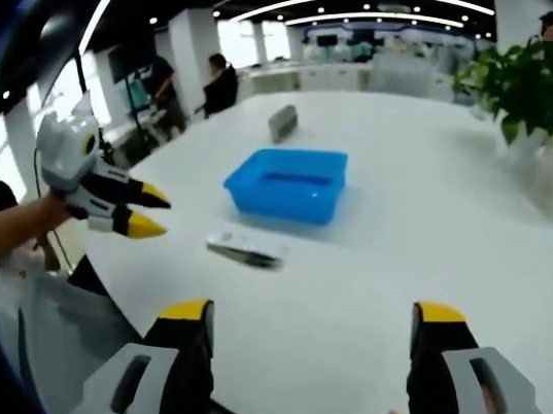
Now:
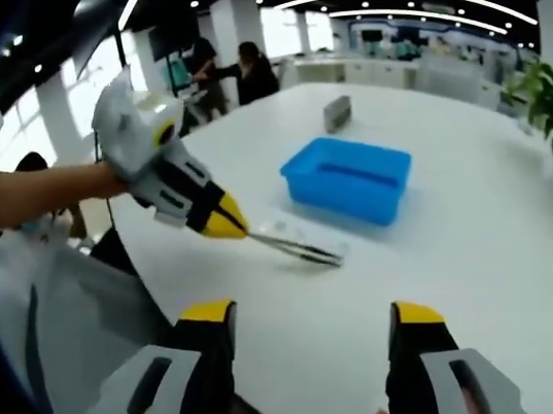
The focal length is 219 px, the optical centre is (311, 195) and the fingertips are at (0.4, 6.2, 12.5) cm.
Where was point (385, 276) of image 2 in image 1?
[326, 272]
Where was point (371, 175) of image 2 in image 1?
[311, 179]
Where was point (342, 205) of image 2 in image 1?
[281, 210]
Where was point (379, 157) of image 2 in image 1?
[316, 160]
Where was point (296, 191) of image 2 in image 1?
[240, 202]
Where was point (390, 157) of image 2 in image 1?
[327, 159]
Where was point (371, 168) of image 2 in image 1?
[310, 172]
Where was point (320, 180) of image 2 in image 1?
[263, 189]
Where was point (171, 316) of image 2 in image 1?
[142, 330]
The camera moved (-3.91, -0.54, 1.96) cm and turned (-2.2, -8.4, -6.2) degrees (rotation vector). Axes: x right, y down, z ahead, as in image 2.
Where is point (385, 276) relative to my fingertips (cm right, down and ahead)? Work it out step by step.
Same point in image 1: (326, 272)
Lens distortion: too large to triangulate
Estimated depth: about 21.9 cm
Right of the camera: about 8.2 cm
Down from the camera: about 8.9 cm
From the fingertips = (right, down, depth) - fingertips = (8.2, 8.9, 21.9) - (0.4, 6.2, 12.5) = (7.8, 2.7, 9.4) cm
Is that point where the fingertips would close? no
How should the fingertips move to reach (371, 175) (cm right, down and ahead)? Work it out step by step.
Same point in image 1: (311, 179)
Lens distortion: too large to triangulate
Estimated depth: about 35.4 cm
Right of the camera: about 10.0 cm
Down from the camera: about -3.3 cm
From the fingertips = (right, down, depth) - fingertips = (10.0, -3.3, 35.4) - (0.4, 6.2, 12.5) = (9.6, -9.5, 22.9) cm
Is that point where the fingertips would close? no
